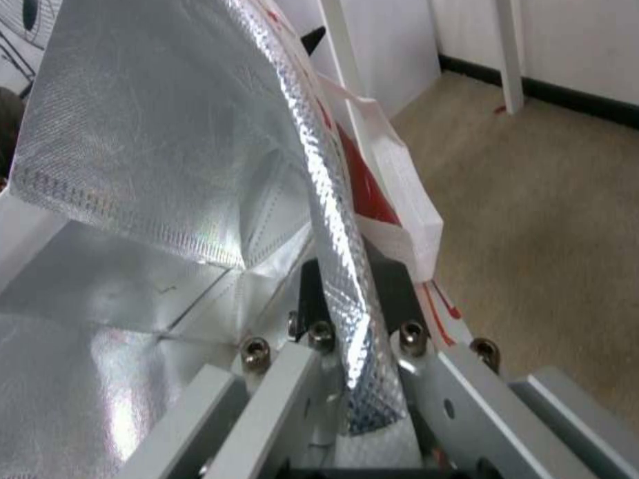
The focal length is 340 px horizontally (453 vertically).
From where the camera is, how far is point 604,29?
81.8cm

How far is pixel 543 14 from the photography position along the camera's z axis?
942 millimetres

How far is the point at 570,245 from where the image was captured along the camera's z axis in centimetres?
76.5

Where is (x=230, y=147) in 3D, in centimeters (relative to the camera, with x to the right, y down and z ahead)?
(-5.5, -4.2, 20.5)

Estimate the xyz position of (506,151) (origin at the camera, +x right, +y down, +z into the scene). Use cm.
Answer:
(57.6, -20.2, 102.5)

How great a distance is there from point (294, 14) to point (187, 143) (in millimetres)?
1025

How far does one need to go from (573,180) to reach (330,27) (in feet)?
2.254

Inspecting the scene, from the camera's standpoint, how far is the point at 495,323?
0.747 m

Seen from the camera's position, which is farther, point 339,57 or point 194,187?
point 339,57

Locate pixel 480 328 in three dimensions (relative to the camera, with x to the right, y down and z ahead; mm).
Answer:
(362, 150, 752)

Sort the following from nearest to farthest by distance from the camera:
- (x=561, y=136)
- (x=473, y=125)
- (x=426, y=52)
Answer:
(x=561, y=136) < (x=473, y=125) < (x=426, y=52)

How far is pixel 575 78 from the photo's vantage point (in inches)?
37.39

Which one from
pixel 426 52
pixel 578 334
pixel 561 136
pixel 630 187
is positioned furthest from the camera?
pixel 426 52

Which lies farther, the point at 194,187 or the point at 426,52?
the point at 426,52

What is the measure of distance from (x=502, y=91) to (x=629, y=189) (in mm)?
529

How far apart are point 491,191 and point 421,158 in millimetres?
299

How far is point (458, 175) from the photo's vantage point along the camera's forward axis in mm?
1077

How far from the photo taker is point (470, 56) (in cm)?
130.9

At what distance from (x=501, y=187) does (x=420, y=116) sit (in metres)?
0.505

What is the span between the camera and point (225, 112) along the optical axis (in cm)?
19.1

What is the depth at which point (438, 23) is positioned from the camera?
138.9cm

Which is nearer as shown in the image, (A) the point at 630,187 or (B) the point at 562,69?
(A) the point at 630,187

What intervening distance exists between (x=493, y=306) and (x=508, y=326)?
0.055 m
